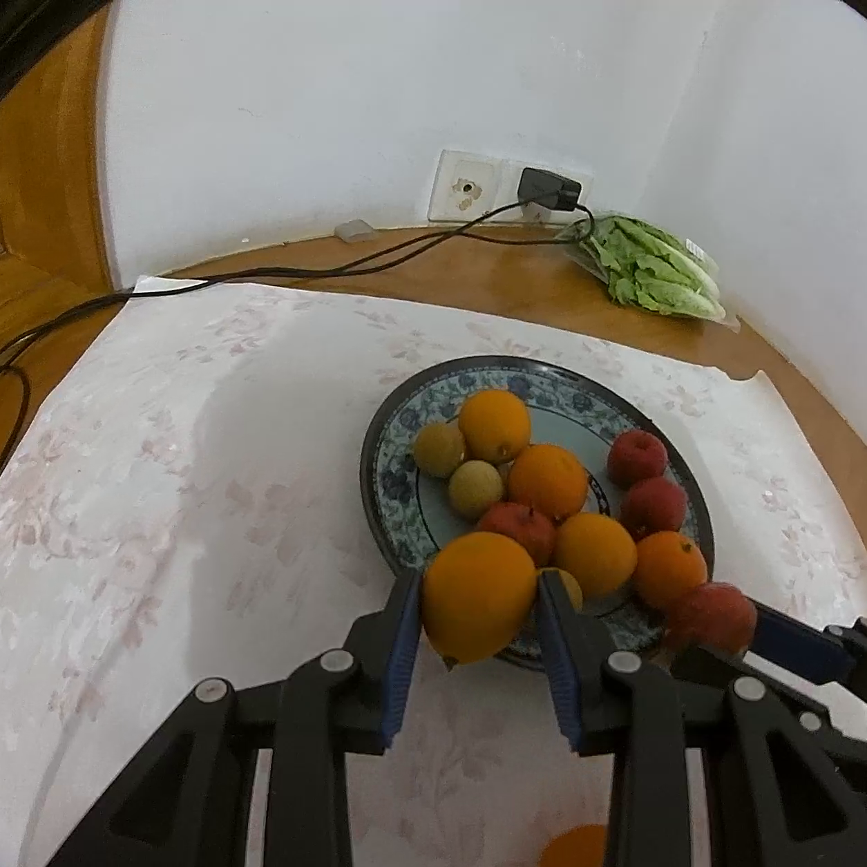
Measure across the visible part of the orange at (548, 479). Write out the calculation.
Real size ~ 3.3 cm
Edges: (514, 462), (585, 498)
Size in pixels = sqrt((585 - 514)**2 + (498 - 462)**2) = 80 px
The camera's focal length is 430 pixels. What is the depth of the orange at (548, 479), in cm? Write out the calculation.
Depth = focal length * real size / size in pixels = 430 * 3.3 / 80 = 17.7 cm
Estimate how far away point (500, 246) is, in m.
0.422
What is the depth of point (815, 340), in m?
0.463
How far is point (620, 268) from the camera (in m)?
0.409
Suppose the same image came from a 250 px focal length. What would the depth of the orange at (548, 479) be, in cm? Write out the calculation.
Depth = focal length * real size / size in pixels = 250 * 3.3 / 80 = 10.3 cm
